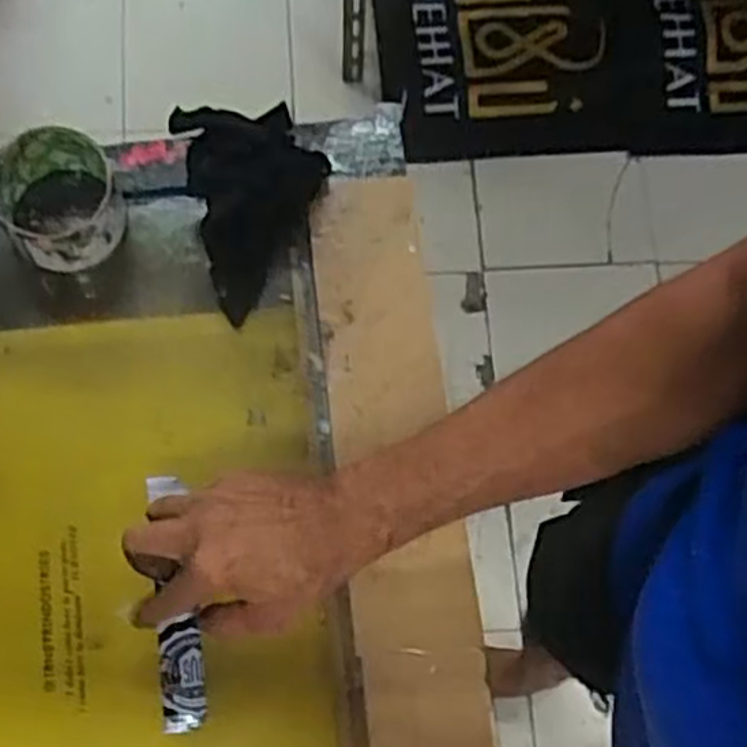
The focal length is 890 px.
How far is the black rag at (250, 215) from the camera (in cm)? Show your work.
Endpoints: (180, 109), (240, 328)
Physical size: about 15.6 cm
Size in pixels = sqrt((240 - 180)^2 + (328 - 109)^2) = 227 px
Depth = focal length * physical size / size in pixels = 890 * 15.6 / 227 = 61.2 cm
